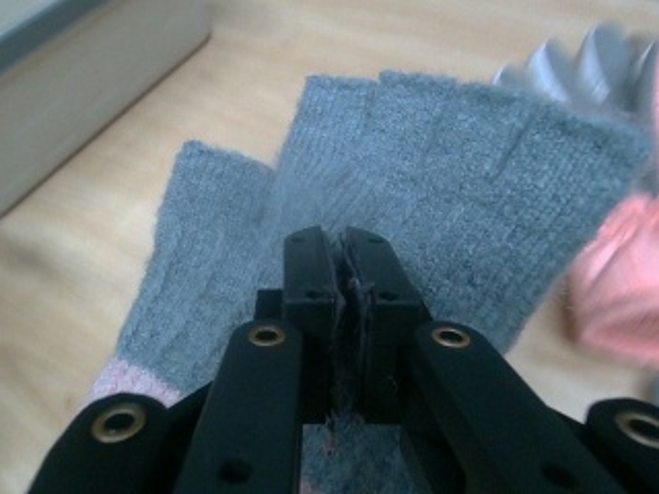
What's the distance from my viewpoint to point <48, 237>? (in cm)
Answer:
Roughly 24.6 cm from the viewpoint.
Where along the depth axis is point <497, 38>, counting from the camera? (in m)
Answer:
It's roughly 0.352 m from the lens.
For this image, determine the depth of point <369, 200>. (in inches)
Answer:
It's roughly 4.5 in from the lens.
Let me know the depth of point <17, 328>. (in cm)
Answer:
Estimated at 21.5 cm.
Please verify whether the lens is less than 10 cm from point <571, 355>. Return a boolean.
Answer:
false
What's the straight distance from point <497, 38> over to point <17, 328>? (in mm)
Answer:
Approximately 377 mm.
